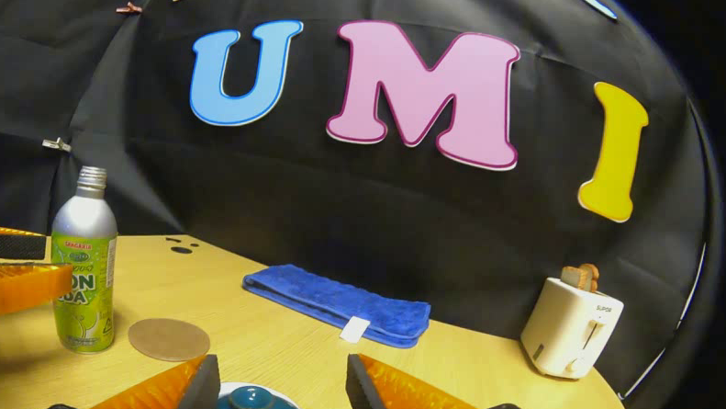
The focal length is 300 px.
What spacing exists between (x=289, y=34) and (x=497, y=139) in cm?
55.1

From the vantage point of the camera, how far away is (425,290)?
586 mm

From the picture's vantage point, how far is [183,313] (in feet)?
1.10

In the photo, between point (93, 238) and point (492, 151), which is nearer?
point (93, 238)

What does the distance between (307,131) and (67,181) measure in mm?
918

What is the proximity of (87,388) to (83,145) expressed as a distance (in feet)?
3.44

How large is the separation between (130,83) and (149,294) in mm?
1012

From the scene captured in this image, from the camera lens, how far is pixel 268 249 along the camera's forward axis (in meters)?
0.68

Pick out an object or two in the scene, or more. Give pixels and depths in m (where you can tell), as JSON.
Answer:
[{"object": "white toaster", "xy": [571, 326]}, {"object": "table", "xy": [210, 298], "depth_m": 0.421}, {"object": "folded blue towel", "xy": [339, 307], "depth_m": 0.490}, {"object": "round brown coaster", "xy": [169, 338], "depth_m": 0.259}]

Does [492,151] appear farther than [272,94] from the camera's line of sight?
No

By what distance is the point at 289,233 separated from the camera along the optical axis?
66.0 centimetres

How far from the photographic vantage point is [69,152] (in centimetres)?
64.5

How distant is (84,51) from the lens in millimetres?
624

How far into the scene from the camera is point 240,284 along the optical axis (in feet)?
1.73

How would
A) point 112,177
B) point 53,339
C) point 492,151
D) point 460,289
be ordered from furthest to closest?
point 112,177
point 460,289
point 492,151
point 53,339

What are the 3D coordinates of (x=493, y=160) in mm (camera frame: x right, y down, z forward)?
(250, -96, 511)

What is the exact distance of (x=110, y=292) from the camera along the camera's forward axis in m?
0.20

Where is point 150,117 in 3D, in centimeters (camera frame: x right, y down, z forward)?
(-67.5, -35.9, 75.1)
